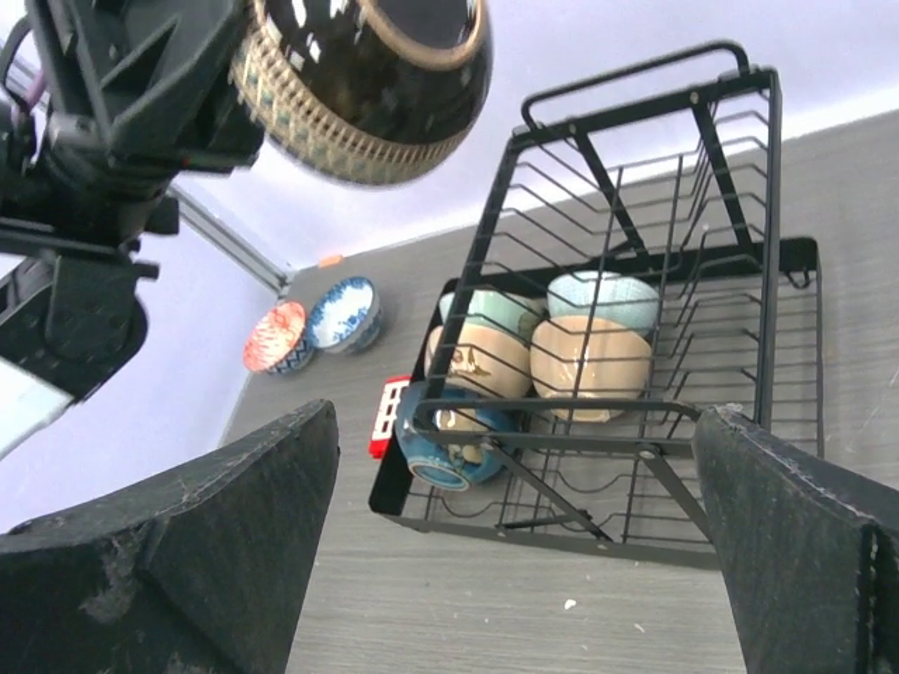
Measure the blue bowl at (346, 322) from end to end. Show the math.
True size ≈ 11.5 cm
Endpoints: (319, 348), (377, 291)
Size in pixels = √((377 - 319)² + (348 - 291)²) = 81 px
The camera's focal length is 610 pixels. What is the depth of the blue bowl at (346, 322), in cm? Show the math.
Depth = focal length · true size / size in pixels = 610 · 11.5 / 81 = 86.6 cm
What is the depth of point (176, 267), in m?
0.95
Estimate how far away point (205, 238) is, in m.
1.00
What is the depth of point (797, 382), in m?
0.52
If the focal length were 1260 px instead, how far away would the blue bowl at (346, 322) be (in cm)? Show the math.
Depth = focal length · true size / size in pixels = 1260 · 11.5 / 81 = 178.9 cm
